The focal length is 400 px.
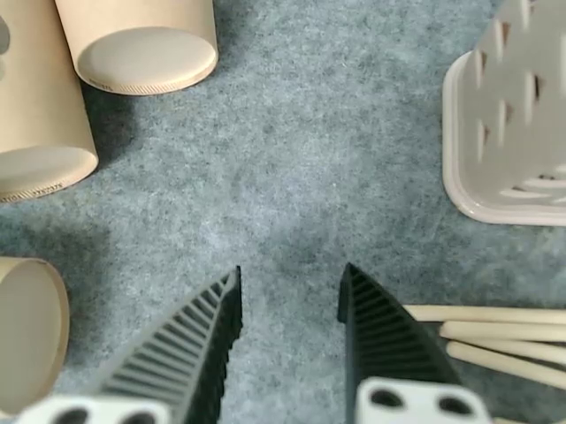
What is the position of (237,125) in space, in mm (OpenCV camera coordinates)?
(-16, -35, 169)

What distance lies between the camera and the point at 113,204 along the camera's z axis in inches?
6.53

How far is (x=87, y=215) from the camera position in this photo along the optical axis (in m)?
0.17

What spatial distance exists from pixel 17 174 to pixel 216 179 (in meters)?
0.08

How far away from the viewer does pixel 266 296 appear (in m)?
0.16

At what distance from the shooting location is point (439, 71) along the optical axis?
16.5cm

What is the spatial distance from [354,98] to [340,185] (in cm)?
3.7

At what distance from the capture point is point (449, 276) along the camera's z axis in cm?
15.8

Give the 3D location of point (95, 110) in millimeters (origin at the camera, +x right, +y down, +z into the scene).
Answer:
(-76, -41, 171)

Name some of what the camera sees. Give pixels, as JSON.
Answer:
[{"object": "paper cups", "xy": [142, 40]}]

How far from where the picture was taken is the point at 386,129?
16.4 centimetres

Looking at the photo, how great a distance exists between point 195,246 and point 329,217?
0.06 metres

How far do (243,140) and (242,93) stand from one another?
20 millimetres

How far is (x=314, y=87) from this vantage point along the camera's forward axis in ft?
0.55

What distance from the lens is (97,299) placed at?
16.8 cm
